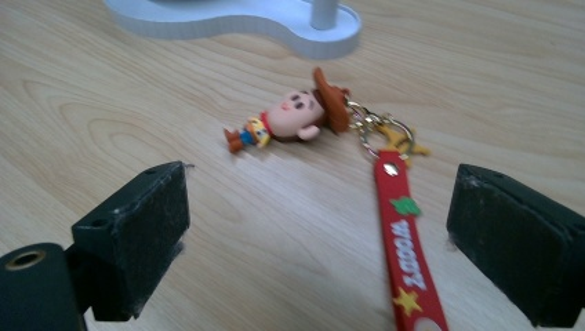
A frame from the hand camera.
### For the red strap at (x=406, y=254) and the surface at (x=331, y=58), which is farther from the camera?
The surface at (x=331, y=58), I'd say.

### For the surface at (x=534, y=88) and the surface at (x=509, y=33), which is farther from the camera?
The surface at (x=509, y=33), I'd say.

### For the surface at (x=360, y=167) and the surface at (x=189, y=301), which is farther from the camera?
The surface at (x=360, y=167), I'd say.

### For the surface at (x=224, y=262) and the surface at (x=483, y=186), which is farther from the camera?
The surface at (x=224, y=262), I'd say.

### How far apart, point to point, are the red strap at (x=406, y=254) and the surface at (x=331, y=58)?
The distance is about 0.154 metres.

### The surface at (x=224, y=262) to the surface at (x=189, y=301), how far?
Roughly 0.021 metres.

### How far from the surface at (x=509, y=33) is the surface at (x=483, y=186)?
About 0.242 metres.

